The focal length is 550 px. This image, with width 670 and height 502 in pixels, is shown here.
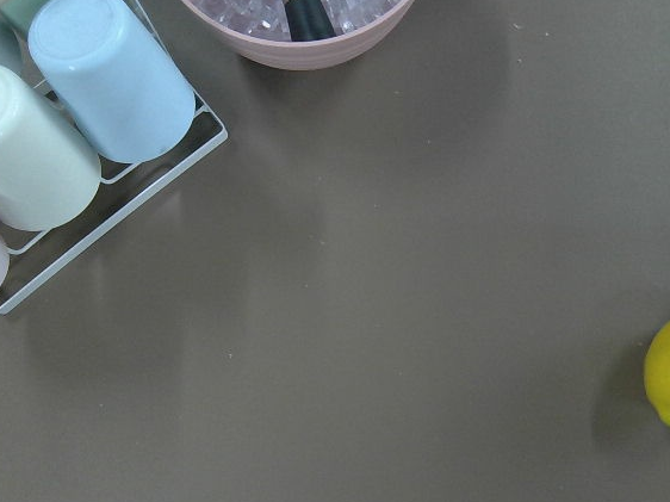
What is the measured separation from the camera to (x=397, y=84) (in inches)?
17.88

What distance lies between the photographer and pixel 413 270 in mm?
425

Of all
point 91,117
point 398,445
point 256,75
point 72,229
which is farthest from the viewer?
point 256,75

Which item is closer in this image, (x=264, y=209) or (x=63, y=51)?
(x=63, y=51)

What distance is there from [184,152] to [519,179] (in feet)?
0.867

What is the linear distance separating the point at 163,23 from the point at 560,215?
14.09 inches

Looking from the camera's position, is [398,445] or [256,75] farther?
[256,75]

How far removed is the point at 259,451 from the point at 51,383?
164 mm

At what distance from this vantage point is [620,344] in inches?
16.32

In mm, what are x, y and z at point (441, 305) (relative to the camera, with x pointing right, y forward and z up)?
(81, 420, -42)

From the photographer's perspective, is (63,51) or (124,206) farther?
(124,206)

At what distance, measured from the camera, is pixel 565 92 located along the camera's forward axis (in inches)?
17.83

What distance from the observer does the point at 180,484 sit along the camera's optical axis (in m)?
0.396

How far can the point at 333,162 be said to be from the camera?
1.449 feet

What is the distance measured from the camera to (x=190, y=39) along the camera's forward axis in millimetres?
462

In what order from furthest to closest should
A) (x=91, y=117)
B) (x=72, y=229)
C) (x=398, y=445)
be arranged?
(x=72, y=229), (x=398, y=445), (x=91, y=117)

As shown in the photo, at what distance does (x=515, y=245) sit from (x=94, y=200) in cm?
32.8

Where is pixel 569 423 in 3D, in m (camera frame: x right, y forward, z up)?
(0.171, 0.404, -0.126)

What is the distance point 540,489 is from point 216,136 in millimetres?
357

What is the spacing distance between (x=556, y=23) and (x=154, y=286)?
389 mm

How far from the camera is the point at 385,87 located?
454 millimetres

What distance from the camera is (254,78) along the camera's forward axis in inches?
17.93

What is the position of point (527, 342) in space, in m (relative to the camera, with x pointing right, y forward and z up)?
(0.144, 0.415, -0.069)
